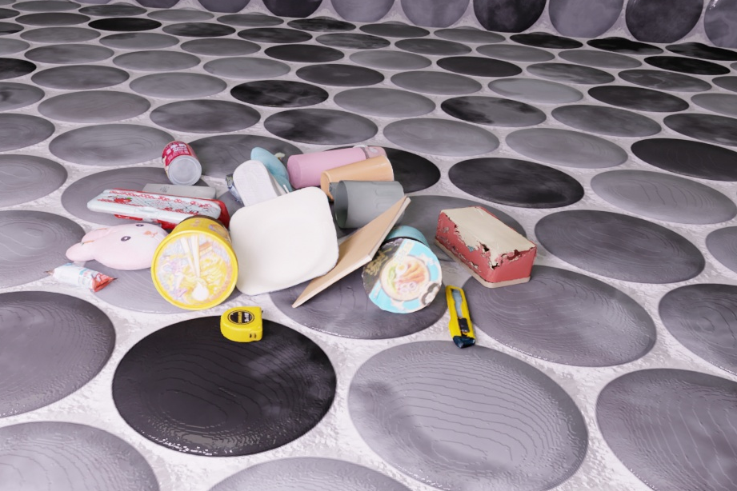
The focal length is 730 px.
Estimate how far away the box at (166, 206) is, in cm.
118.0
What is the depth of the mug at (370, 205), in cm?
128.6
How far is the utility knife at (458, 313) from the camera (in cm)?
102.5
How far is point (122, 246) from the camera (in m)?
1.105
